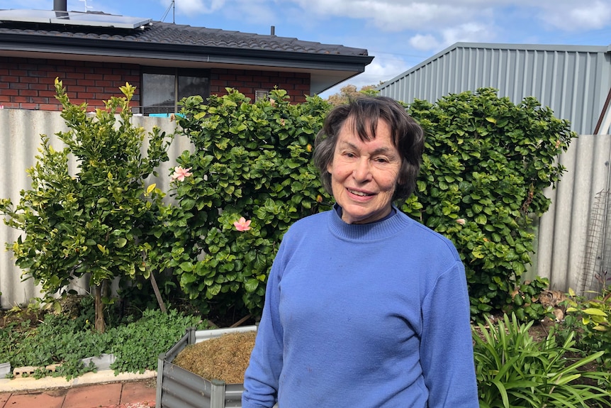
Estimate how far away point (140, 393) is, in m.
3.15
